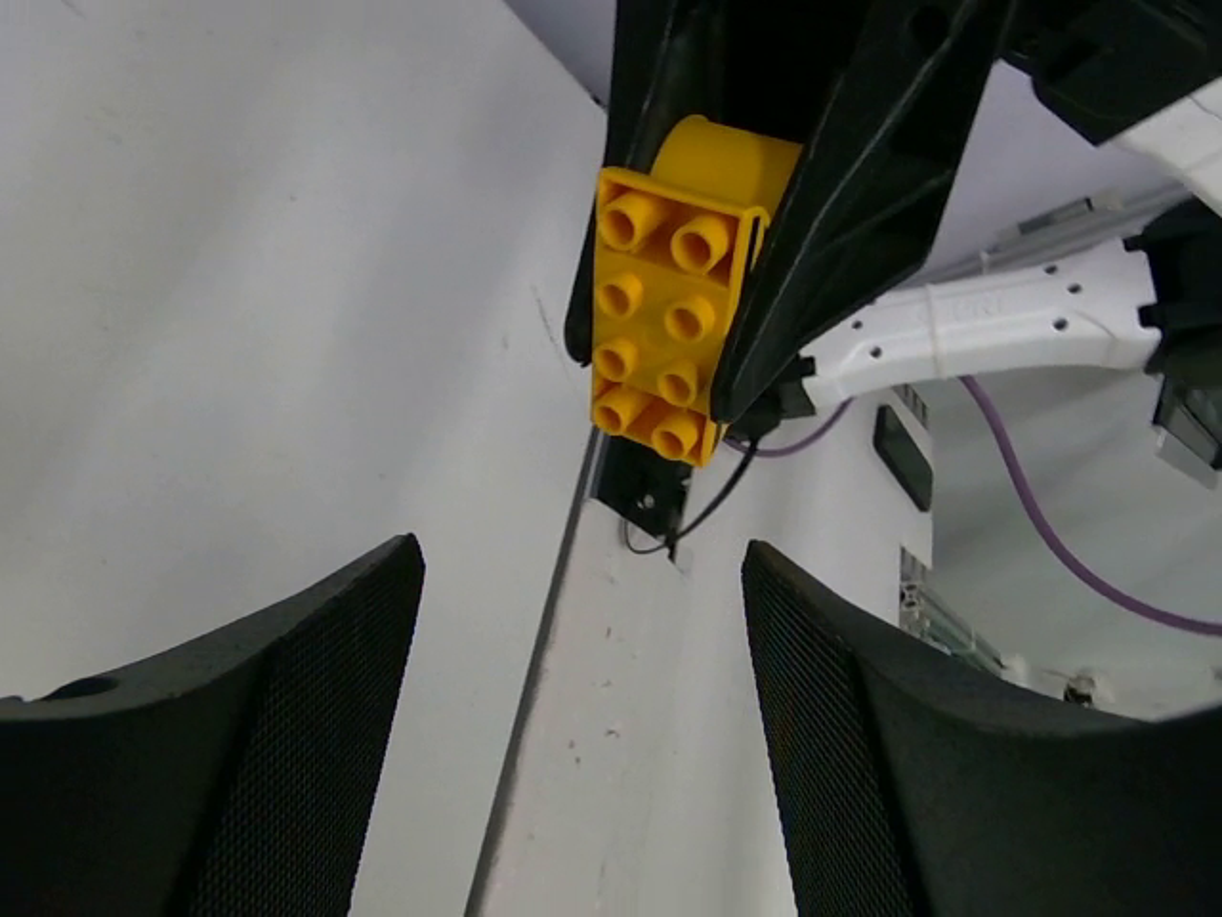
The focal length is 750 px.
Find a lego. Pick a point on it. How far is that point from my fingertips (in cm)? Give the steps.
Where the fingertips would meet: pixel (578, 552), depth ≈ 14.9 cm
Lego: pixel (680, 228), depth ≈ 14.9 cm
Forward = object depth - fingertip depth = 14.9 - 14.9 = 0.0 cm
Right of the fingertips ≈ 2.0 cm
Down from the fingertips ≈ -6.4 cm
Distance = sqrt(forward^2 + right^2 + down^2) = sqrt(0.0^2 + 2.0^2 + (-6.4)^2) = 6.7 cm
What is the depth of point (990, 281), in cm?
44.5
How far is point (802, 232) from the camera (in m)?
0.144
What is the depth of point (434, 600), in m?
0.426
